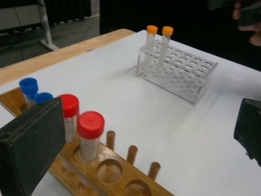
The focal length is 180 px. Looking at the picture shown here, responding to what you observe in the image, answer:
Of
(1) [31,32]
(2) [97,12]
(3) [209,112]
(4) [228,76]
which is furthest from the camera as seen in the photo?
(2) [97,12]

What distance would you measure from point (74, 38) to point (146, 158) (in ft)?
6.737

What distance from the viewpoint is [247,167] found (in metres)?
0.269

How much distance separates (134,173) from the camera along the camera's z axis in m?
0.155

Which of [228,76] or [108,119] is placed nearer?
[108,119]

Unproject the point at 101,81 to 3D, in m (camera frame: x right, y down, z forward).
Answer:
(-0.065, -0.036, 0.401)

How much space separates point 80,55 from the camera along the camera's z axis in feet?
1.591

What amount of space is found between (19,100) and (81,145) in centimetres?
11.5

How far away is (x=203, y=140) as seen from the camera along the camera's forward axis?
30.1 cm

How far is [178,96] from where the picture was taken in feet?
1.274

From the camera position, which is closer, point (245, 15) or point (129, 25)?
point (245, 15)

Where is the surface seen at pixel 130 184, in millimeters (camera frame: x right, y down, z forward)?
(0, 75, 152)

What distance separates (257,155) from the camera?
7.4 centimetres

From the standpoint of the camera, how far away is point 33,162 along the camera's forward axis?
2.53 inches

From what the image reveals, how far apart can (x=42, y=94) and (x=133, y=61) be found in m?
0.345

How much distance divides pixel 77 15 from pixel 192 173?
8.721 feet

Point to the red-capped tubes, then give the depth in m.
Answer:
(90, 122), 0.135 m

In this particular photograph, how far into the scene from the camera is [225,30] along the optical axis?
0.869 metres
